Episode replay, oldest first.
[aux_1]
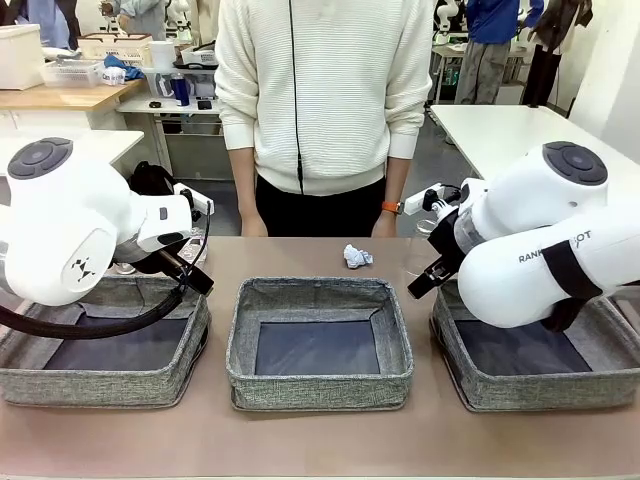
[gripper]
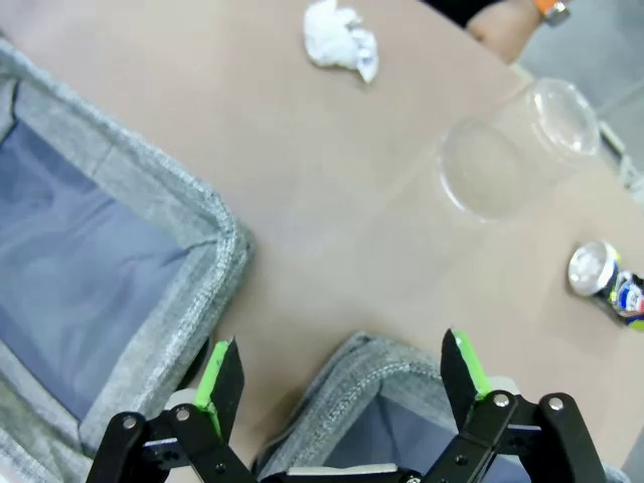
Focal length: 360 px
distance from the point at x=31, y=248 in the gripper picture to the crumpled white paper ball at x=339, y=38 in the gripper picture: 28.3 cm
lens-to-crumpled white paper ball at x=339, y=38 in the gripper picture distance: 24.1 cm
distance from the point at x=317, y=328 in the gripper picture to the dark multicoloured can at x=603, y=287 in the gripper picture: 23.0 cm
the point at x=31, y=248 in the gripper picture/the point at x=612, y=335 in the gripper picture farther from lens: the point at x=612, y=335 in the gripper picture
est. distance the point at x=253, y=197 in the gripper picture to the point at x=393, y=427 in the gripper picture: 18.8 cm
